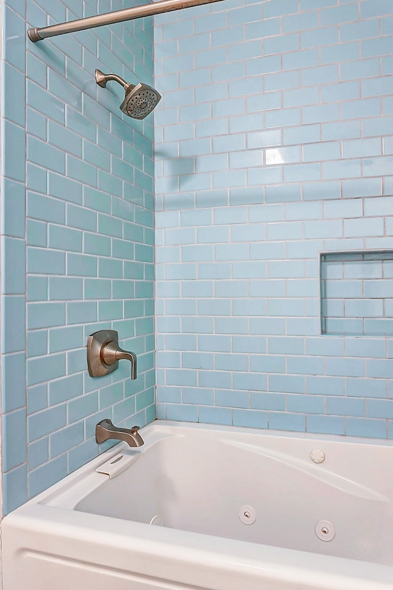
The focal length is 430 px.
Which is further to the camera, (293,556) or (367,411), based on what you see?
(367,411)

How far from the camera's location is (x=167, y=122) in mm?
2006

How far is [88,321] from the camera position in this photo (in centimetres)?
150

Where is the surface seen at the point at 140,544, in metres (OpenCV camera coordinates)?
(-0.13, 0.59, 1.02)

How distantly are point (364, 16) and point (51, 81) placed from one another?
1.28 m

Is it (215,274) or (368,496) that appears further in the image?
(215,274)

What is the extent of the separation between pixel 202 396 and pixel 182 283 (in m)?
0.53

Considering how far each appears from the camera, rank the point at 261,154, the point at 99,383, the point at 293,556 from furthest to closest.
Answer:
the point at 261,154 → the point at 99,383 → the point at 293,556

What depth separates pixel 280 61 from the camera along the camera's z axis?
6.00 ft

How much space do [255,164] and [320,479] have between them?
132 cm

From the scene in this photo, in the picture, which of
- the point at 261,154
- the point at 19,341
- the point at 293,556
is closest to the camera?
the point at 293,556

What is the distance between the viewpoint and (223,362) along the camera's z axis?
1.92 m

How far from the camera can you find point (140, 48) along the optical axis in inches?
74.7

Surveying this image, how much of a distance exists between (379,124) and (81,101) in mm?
1147

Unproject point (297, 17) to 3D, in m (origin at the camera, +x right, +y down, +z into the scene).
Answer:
(0.42, -1.17, 1.81)

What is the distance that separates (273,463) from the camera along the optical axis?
5.67ft

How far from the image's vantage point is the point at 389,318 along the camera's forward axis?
68.7 inches

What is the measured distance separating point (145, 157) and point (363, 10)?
3.48 feet

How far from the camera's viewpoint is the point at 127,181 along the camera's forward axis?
1.78 meters

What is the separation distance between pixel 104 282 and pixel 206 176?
2.32 ft

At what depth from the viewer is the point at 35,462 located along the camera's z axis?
4.04 feet

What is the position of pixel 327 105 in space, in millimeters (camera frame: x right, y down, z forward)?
(541, -782, 1772)
